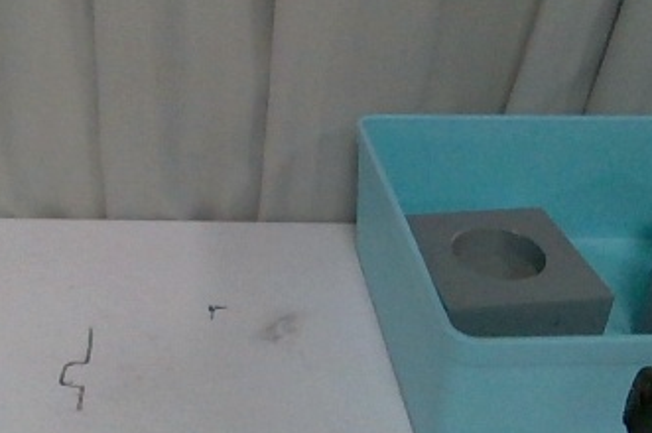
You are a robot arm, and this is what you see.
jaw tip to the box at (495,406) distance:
297 millimeters
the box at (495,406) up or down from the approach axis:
down
